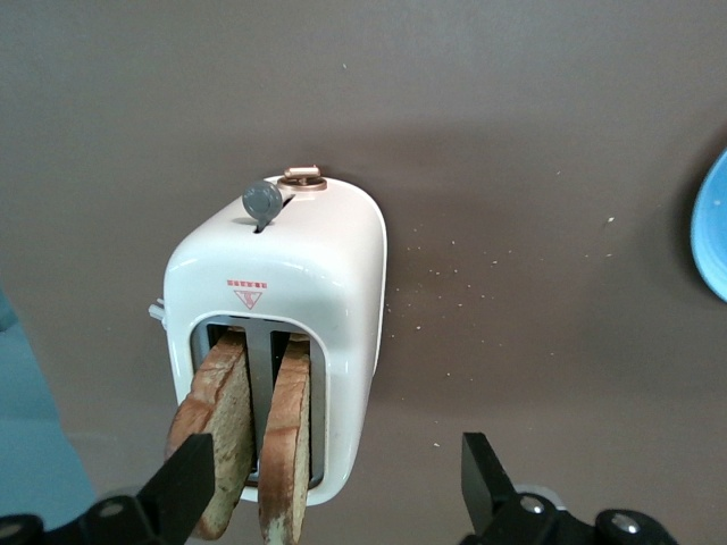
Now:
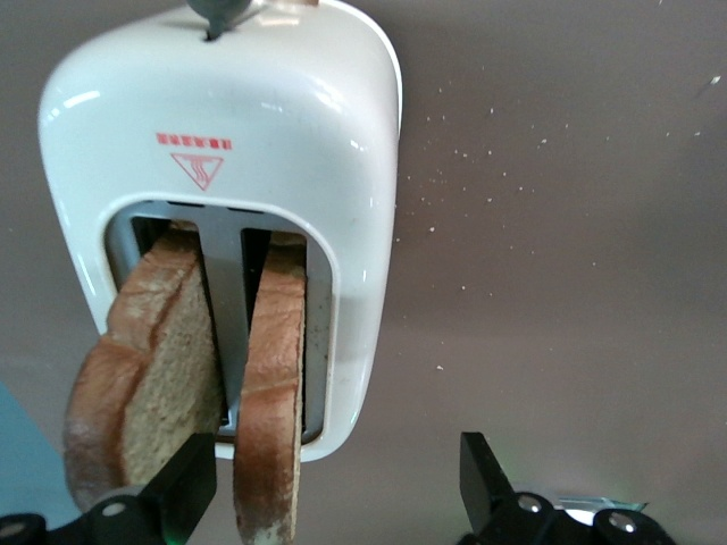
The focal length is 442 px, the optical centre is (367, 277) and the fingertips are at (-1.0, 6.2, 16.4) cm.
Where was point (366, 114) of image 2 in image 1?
[341, 265]
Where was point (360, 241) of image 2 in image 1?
[342, 338]
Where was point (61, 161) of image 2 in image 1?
[173, 294]
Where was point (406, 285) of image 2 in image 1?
[402, 373]
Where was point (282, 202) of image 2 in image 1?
[294, 316]
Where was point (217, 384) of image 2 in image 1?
[251, 438]
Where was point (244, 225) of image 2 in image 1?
[273, 329]
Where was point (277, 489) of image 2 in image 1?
[283, 489]
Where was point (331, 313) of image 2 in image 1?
[325, 385]
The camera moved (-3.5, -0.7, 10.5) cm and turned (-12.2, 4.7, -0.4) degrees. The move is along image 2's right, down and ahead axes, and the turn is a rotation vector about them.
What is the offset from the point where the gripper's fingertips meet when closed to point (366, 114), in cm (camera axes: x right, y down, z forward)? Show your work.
Match in image 1: (341, 265)
Lens distortion: small
Corrected for the turn = (341, 265) rotated by (12.2, -4.7, 0.4) degrees = (303, 168)
Disparity in x = 303 − 366 = -63 px
Pixels from centre = 303 − 367 = -64 px
Depth = (focal length × move right − pixels from centre × move ahead) / disparity = (442 × (-3.5) − (-64) × 10.5) / (-63) = (-1547 − (-672)) / (-63) = -875 / (-63) = 13.9 cm
Right of the camera = (x − centre x) × depth / focal length = (366 − 367) × 13.9 / 442 = 0.0 cm
Down from the camera = (y − centre y) × depth / focal length = (114 − 277) × 13.9 / 442 = -5.1 cm
From the fingertips = (right, down, depth) − fingertips = (0.0, -5.1, 13.9) − (-1.0, 6.2, 16.4) = (1.0, -11.3, -2.5) cm
Is that point where the fingertips would close? no
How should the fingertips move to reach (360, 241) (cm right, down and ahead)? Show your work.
Match in image 1: (342, 338)
Lens distortion: small
Corrected for the turn = (342, 338) rotated by (12.2, -4.7, 0.4) degrees = (305, 243)
Disparity in x = 305 − 360 = -55 px
Pixels from centre = 305 − 367 = -62 px
Depth = (focal length × move right − pixels from centre × move ahead) / disparity = (442 × (-3.5) − (-62) × 10.5) / (-55) = (-1547 − (-651)) / (-55) = -896 / (-55) = 16.3 cm
Right of the camera = (x − centre x) × depth / focal length = (360 − 367) × 16.3 / 442 = -0.3 cm
Down from the camera = (y − centre y) × depth / focal length = (241 − 277) × 16.3 / 442 = -1.3 cm
From the fingertips = (right, down, depth) − fingertips = (-0.3, -1.3, 16.3) − (-1.0, 6.2, 16.4) = (0.7, -7.5, -0.1) cm
Is that point where the fingertips would close? no
